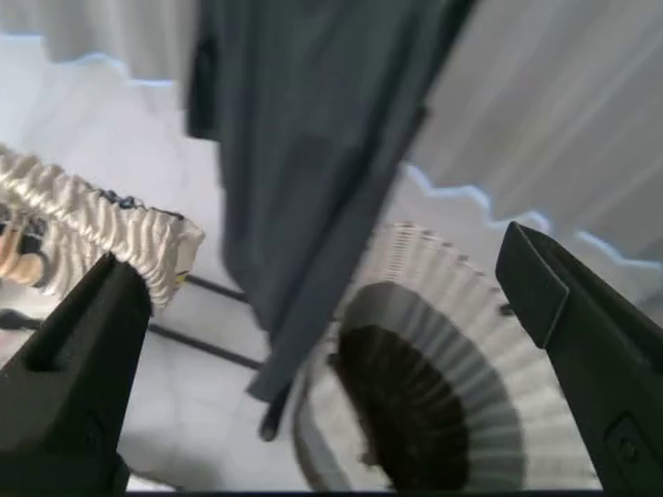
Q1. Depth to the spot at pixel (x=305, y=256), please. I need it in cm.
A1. It's about 37.5 cm away.

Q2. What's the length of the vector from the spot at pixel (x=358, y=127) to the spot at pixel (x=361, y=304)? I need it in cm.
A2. I'd say 65.8 cm.

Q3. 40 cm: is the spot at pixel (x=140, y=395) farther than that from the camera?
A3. Yes

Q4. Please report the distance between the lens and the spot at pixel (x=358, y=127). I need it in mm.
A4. 262 mm from the camera.

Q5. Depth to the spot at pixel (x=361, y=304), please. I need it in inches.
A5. Depth: 35.2 in.

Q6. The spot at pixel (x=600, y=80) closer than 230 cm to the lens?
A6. Yes

